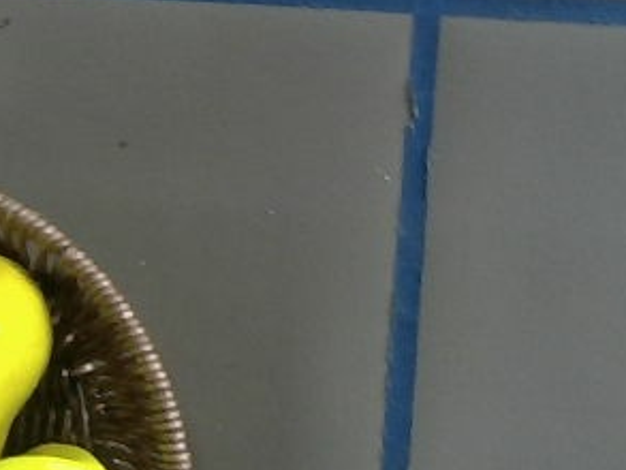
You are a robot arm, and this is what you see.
how far the point at [462, 291] from the point at [139, 184]
(Unit: millimetres) Tell me briefly.
The 3D distance between the point at [462, 291] and the point at [139, 184] comes to 126 mm.
Let me know the depth of the point at [462, 291]. (Unit: millimetres) Tell me briefly.
The distance from the camera to the point at [462, 291] is 363 mm.
what's the real distance the point at [377, 415] to the point at [462, 253]
(Unit: millimetres) Tell me briefly.
The distance separating the point at [377, 415] and the point at [462, 253] is roughly 67 mm.
